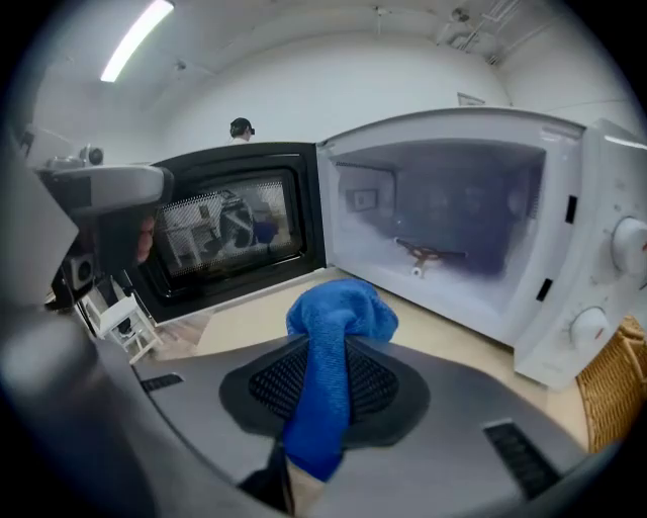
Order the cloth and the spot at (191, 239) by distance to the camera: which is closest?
the cloth
